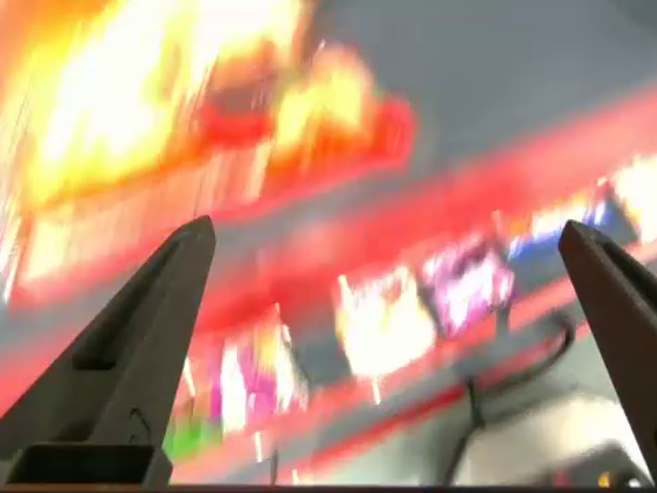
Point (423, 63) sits 9.0 inches from the camera.
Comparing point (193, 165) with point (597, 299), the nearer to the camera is point (597, 299).
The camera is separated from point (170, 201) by 7.7 inches.
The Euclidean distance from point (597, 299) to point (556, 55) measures 6.6 inches.
